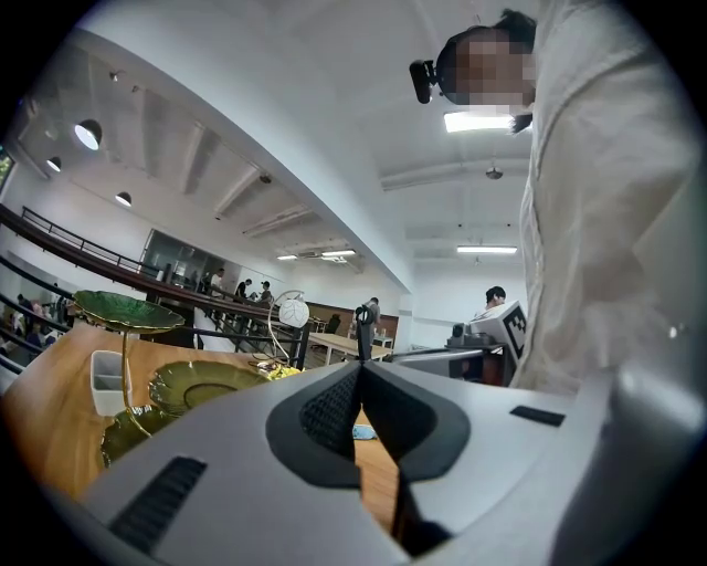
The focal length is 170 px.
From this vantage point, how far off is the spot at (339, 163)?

180.1 cm

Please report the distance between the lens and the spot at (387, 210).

295.7 cm

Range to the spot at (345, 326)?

494.6 cm

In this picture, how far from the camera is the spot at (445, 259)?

415.0 cm

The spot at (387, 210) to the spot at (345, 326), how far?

346.1 cm

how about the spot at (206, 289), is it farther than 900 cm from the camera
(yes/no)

no

